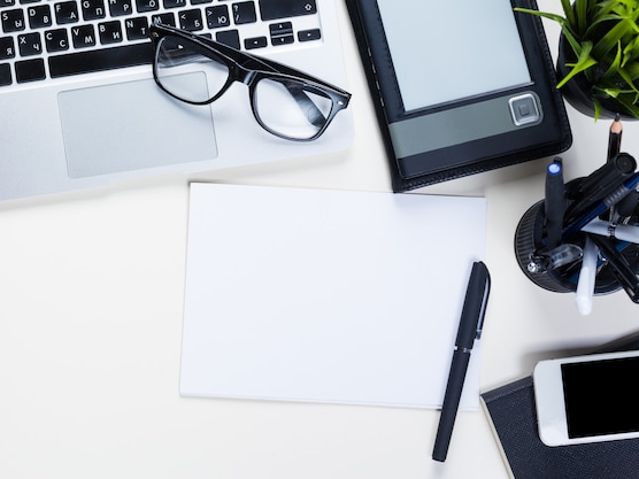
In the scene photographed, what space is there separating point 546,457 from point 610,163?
309mm

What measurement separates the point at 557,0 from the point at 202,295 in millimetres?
453

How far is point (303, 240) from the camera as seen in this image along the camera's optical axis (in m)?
0.74

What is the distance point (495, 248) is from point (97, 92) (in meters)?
0.41

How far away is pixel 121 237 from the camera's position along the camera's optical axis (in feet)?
2.41

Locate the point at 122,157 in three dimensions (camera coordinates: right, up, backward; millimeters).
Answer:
(-183, 76, -711)

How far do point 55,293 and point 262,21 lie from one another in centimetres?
32

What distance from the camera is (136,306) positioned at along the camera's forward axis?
732mm

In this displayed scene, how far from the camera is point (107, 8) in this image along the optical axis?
2.29 feet

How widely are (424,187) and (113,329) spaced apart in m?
0.33

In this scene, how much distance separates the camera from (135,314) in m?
0.73

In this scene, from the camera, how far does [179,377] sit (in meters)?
0.73

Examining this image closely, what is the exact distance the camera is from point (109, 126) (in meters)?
0.71

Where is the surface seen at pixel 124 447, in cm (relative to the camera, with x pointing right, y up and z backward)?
(-18, -20, -73)

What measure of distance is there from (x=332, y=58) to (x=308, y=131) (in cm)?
7

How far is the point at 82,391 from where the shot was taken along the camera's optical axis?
73cm

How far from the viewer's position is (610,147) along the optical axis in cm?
62

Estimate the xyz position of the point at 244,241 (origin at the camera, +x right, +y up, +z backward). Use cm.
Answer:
(-7, 0, -74)
